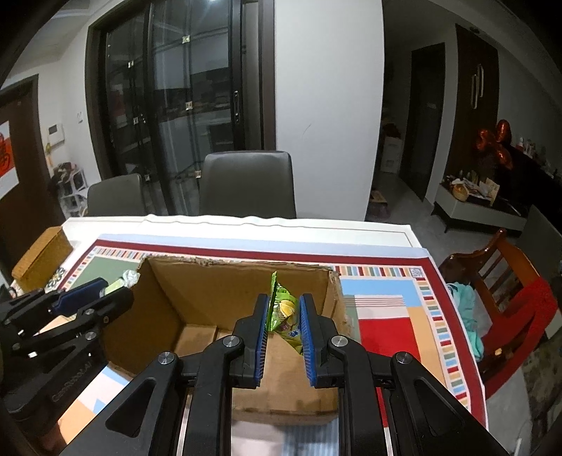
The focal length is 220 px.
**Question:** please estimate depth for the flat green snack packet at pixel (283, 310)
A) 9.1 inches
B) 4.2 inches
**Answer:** B)

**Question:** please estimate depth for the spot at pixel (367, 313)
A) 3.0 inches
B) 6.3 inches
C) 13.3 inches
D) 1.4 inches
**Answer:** C)

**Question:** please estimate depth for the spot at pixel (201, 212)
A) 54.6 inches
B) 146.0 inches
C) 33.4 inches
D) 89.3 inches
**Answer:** C)

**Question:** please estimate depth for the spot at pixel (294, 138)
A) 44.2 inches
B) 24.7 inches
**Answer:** A)

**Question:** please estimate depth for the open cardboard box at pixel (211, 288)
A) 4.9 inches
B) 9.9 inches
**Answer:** B)

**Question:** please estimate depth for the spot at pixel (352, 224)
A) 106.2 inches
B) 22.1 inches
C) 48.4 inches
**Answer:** B)

